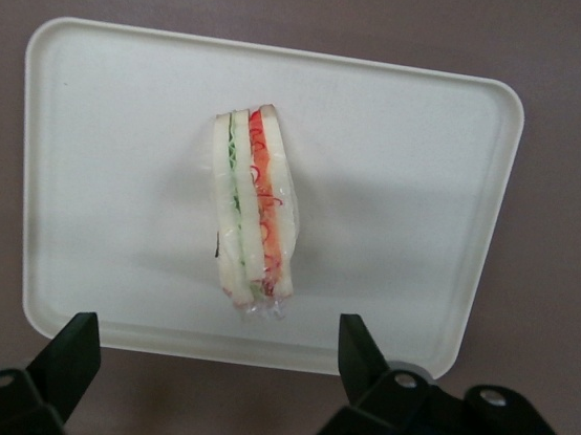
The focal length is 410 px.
will need to grip the tray seen at <104, 173>, how wide is it
[meters]
Approximately 0.272m.

Estimate the actual length of the tray seen at <104, 173>. [meters]
Approximately 0.385m.

Depth estimate for the tray seen at <104, 173>, please. [meters]
Approximately 0.328m.

